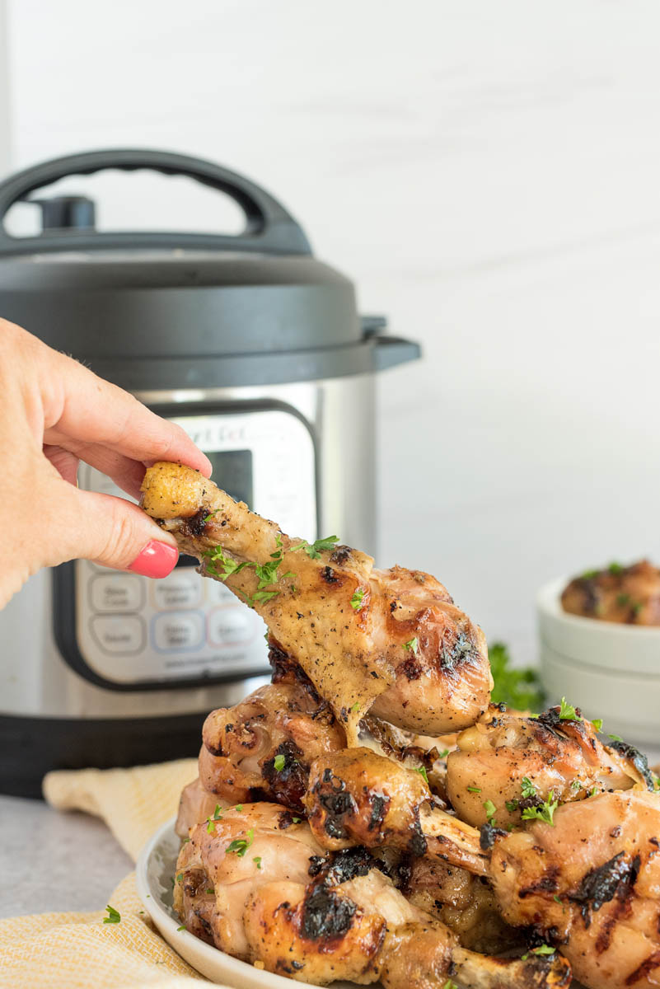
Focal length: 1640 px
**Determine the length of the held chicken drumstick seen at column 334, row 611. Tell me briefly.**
Roughly 140 millimetres at its longest.

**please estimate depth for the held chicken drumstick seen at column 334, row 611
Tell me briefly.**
Approximately 562 millimetres.

